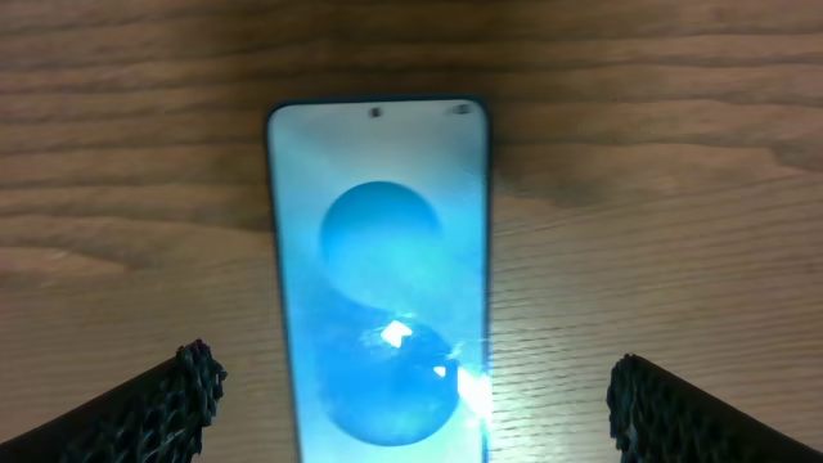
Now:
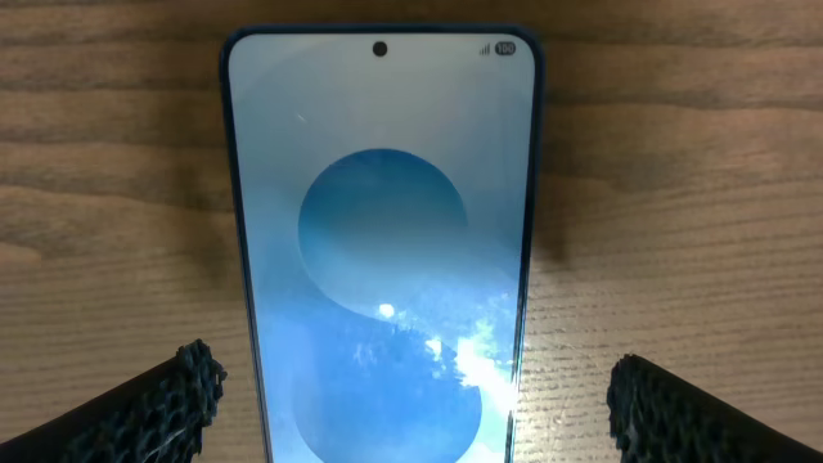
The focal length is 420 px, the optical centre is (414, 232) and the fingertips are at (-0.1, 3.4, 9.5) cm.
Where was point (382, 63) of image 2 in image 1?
[377, 122]
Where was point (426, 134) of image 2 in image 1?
[410, 169]
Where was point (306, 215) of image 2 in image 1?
[326, 231]
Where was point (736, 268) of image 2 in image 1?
[653, 263]
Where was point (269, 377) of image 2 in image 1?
[299, 359]
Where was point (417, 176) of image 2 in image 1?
[404, 200]
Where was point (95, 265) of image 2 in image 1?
[165, 274]
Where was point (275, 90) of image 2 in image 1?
[303, 143]
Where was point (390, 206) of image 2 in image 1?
[386, 223]
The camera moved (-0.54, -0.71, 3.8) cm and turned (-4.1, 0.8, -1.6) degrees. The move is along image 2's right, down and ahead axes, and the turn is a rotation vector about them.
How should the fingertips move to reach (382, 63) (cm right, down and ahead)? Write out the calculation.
Match in image 1: (377, 122)
Lens distortion: small
Without the rotation = (377, 122) rotated by (4.1, -0.8, 1.6) degrees = (374, 88)
Disparity in y = 88 - 63 = 25 px
Pixels from centre = 88 - 232 = -144 px
Depth = (focal length × move down - pixels from centre × move ahead) / disparity = (420 × (-0.71) - (-144) × 3.8) / 25 = (-298.2 - (-547.2)) / 25 = 249 / 25 = 10.0 cm
Right of the camera = (x - centre x) × depth / focal length = (382 - 414) × 10.0 / 420 = -0.8 cm
Down from the camera = (y - centre y) × depth / focal length = (63 - 232) × 10.0 / 420 = -4.0 cm
Offset = (right, down, depth) - fingertips = (-0.8, -4.0, 10.0) - (-0.1, 3.4, 9.5) = (-0.7, -7.4, 0.5) cm
Would the fingertips close on that exact spot? no
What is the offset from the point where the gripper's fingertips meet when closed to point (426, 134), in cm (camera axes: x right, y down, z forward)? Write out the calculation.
Match in image 1: (410, 169)
Lens distortion: small
Without the rotation = (410, 169) rotated by (4.1, -0.8, 1.6) degrees = (406, 138)
Disparity in x = 406 - 426 = -20 px
Pixels from centre = 406 - 414 = -8 px
Depth = (focal length × move right - pixels from centre × move ahead) / disparity = (420 × (-0.54) - (-8) × 3.8) / (-20) = (-226.8 - (-30.4)) / (-20) = -196.4 / (-20) = 9.8 cm
Right of the camera = (x - centre x) × depth / focal length = (426 - 414) × 9.8 / 420 = 0.3 cm
Down from the camera = (y - centre y) × depth / focal length = (134 - 232) × 9.8 / 420 = -2.3 cm
Offset = (right, down, depth) - fingertips = (0.3, -2.3, 9.8) - (-0.1, 3.4, 9.5) = (0.4, -5.7, 0.3) cm
Would the fingertips close on that exact spot? no
